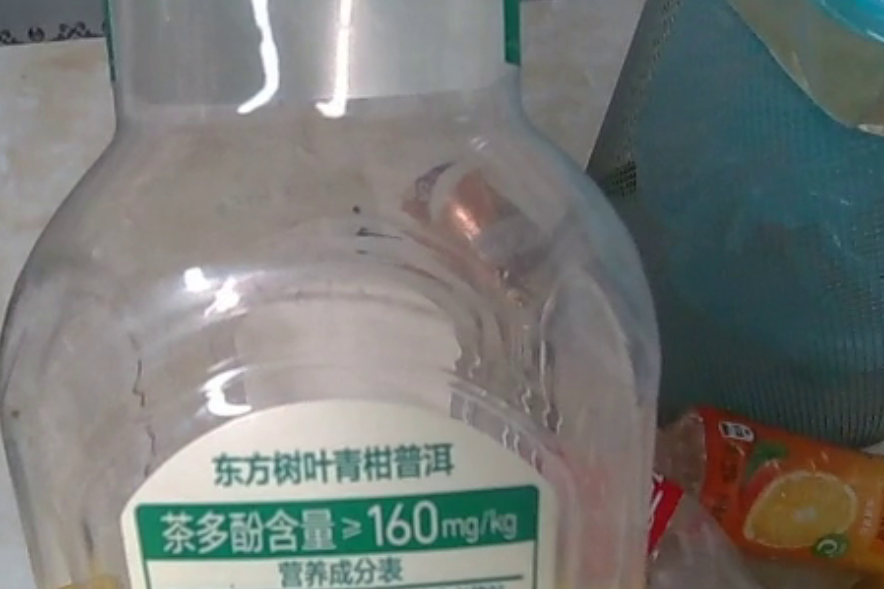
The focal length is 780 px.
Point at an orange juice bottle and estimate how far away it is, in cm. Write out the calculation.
Position in the image: (794, 497)
Endpoints: (802, 558), (828, 445)
Size in the image = √((828 - 802)² + (558 - 445)²) = 116 px
True size ≈ 5.1 cm
Distance from the camera = focal length × true size / size in the image = 780 × 5.1 / 116 = 34.3 cm
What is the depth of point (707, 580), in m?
0.319
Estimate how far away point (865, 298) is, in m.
0.280
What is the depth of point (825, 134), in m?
0.242
